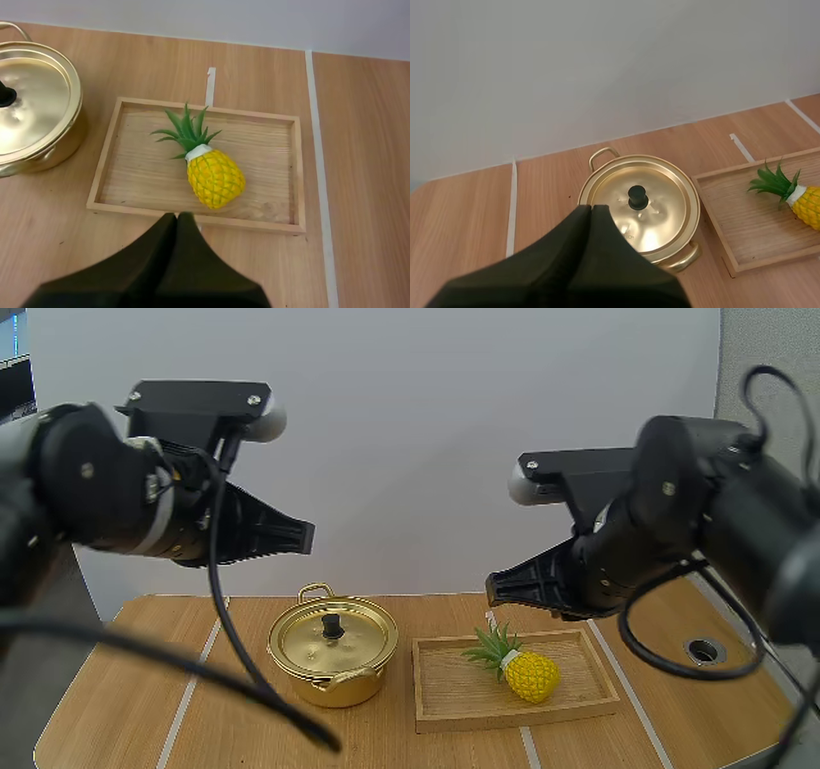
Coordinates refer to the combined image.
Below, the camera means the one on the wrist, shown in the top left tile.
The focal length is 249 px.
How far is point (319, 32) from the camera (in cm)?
39.6
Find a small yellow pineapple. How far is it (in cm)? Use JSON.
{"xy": [208, 169], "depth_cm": 27.2}
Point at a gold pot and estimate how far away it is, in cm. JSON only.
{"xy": [32, 109], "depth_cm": 28.2}
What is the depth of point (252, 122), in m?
0.360
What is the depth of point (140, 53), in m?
0.413
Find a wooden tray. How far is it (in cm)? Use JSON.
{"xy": [135, 180], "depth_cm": 32.1}
